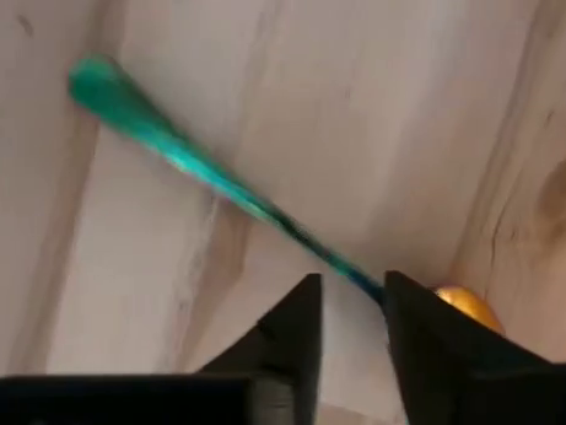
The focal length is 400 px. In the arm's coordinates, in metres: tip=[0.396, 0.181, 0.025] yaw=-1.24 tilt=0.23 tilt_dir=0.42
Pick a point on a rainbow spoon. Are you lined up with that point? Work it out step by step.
Rainbow spoon: at (224, 184)
Where the gripper would land: (350, 268)
Error right in the picture ≈ -0.040 m
Error up in the picture ≈ 0.029 m
Picture right, in the arm's axes = (cos(yaw), sin(yaw)) = (cos(-1.24), sin(-1.24)) = (0.325, -0.946)
Picture up, in the arm's axes = (-sin(yaw), cos(yaw)) = (0.946, 0.325)
Move = error right × picture right + error up × picture up = -0.040 × (0.325, -0.946) + 0.029 × (0.946, 0.325) = (0.014, 0.047) m
Target = tip + move = (0.396, 0.181) + (0.014, 0.047) = (0.410, 0.228) m
Distance to move = √(0.014² + 0.047²) = 0.049 m
Lined up (within 0.02 m)? 0.049 ≥ 0.02, so no
